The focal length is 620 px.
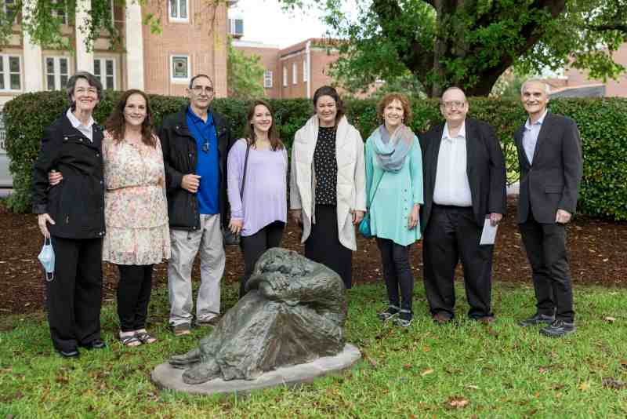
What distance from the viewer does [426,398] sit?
14.0 feet

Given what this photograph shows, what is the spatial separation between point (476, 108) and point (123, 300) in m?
7.23

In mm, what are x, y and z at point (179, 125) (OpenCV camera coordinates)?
(-1183, -746, 5480)

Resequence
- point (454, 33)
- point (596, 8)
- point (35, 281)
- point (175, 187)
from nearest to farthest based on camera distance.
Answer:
point (175, 187) < point (35, 281) < point (454, 33) < point (596, 8)

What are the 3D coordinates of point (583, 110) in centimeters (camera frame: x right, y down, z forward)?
(463, -170, 1061)

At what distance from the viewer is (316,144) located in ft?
19.0

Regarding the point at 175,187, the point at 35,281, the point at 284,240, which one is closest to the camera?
the point at 175,187

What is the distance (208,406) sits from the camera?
161 inches

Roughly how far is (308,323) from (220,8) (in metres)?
25.7

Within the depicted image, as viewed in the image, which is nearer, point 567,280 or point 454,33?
point 567,280

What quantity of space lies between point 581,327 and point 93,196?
4495 millimetres

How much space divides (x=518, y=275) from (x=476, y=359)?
355cm

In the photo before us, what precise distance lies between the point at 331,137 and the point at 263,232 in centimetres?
109

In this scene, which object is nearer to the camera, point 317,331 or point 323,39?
point 317,331

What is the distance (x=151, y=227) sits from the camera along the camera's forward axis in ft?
17.1

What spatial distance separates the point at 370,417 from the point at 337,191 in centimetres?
233

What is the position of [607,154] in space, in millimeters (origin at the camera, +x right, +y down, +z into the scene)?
(4996, -925, 10508)

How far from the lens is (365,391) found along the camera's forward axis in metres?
4.36

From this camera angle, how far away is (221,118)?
5.76 m

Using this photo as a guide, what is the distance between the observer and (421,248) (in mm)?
9641

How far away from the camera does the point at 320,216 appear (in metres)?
5.91

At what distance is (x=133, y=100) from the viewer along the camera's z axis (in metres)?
5.11
